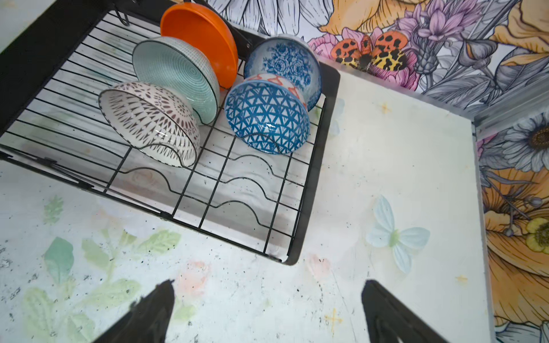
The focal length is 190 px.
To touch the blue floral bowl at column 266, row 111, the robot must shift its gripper 0.1 centimetres left, 4.5 centimetres up and 25.2 centimetres forward.
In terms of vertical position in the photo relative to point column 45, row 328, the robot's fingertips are further up.
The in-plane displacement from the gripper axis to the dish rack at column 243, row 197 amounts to 3.5 centimetres left and 6.1 centimetres down.
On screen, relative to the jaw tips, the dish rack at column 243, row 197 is higher.
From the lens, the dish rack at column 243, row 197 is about 28.6 centimetres away.
